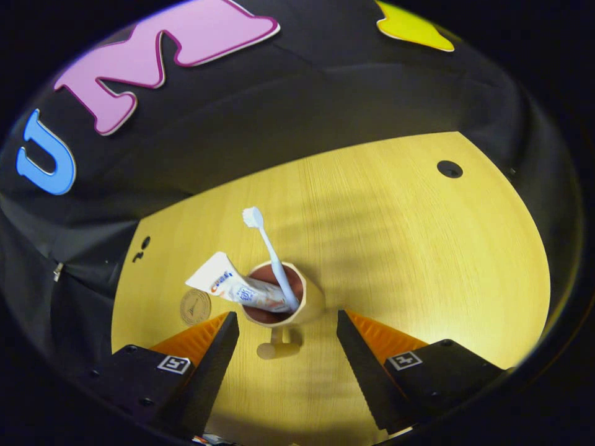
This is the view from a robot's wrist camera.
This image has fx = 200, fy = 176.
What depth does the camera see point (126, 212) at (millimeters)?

485 mm

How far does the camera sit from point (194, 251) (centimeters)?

40.7 cm

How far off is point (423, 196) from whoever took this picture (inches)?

11.5 in

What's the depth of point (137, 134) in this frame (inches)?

9.6 in

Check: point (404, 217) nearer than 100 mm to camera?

no

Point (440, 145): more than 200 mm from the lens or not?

yes

